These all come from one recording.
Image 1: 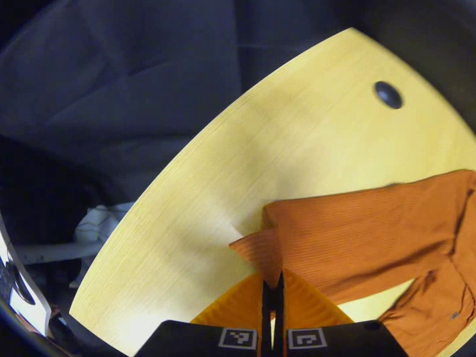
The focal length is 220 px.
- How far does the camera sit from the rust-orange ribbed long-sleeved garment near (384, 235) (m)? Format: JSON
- {"answer_m": 0.176}
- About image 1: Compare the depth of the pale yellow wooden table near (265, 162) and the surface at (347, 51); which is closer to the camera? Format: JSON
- {"answer": "pale yellow wooden table near (265, 162)"}
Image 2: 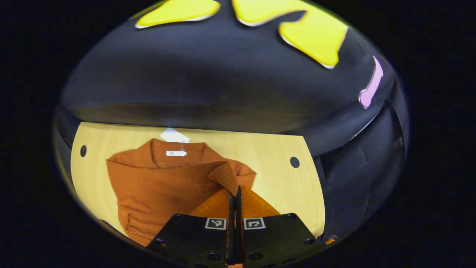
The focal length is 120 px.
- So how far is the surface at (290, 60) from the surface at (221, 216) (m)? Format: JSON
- {"answer_m": 0.213}
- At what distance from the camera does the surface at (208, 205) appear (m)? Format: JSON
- {"answer_m": 0.093}
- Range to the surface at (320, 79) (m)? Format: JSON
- {"answer_m": 0.137}
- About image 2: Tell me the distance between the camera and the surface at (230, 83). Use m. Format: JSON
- {"answer_m": 0.161}
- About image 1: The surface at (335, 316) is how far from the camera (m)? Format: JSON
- {"answer_m": 0.071}
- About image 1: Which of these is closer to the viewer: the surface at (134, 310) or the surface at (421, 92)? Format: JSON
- {"answer": "surface at (134, 310)"}
